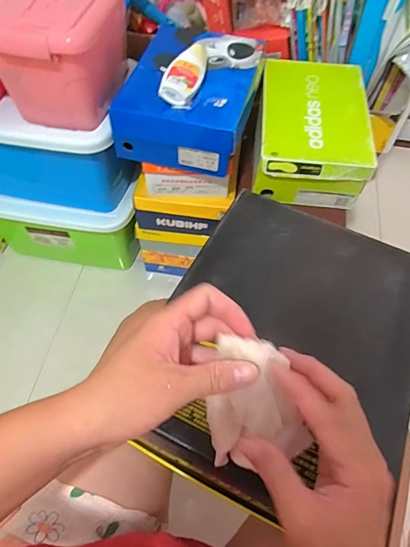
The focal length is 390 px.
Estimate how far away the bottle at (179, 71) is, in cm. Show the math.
Endpoints: (203, 44), (167, 103)
Physical size ~ 11.5 cm
Size in pixels = sqrt((203 - 167)**2 + (103 - 44)**2) = 69 px
Distance from the camera = focal length * physical size / size in pixels = 390 * 11.5 / 69 = 65.0 cm
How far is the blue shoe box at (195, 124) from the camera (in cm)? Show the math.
Endpoints: (203, 33), (163, 166)
Physical size ~ 25.4 cm
Size in pixels = sqrt((203 - 163)**2 + (166 - 33)**2) = 139 px
Distance from the camera = focal length * physical size / size in pixels = 390 * 25.4 / 139 = 71.3 cm
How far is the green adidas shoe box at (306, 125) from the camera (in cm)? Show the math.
Endpoints: (314, 63), (314, 206)
Physical size ~ 27.9 cm
Size in pixels = 206 - 63 = 143 px
Distance from the camera = focal length * physical size / size in pixels = 390 * 27.9 / 143 = 76.1 cm
